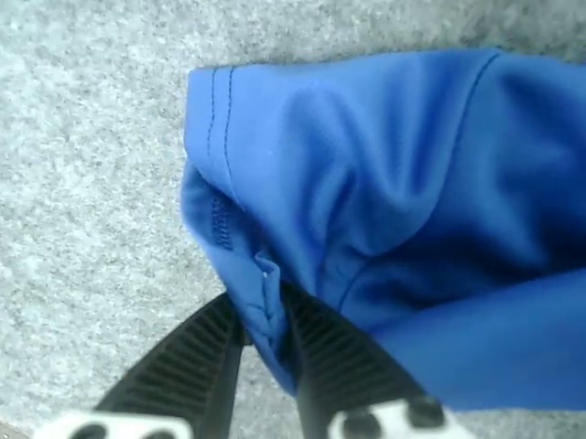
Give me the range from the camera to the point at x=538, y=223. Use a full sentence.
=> The scene depth at the point at x=538, y=223 is 141 mm.
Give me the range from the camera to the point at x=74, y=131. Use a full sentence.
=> The scene depth at the point at x=74, y=131 is 150 mm.
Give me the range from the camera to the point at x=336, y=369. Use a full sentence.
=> The scene depth at the point at x=336, y=369 is 93 mm.
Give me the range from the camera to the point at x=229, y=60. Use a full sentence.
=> The scene depth at the point at x=229, y=60 is 141 mm.
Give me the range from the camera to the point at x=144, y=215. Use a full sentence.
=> The scene depth at the point at x=144, y=215 is 159 mm.
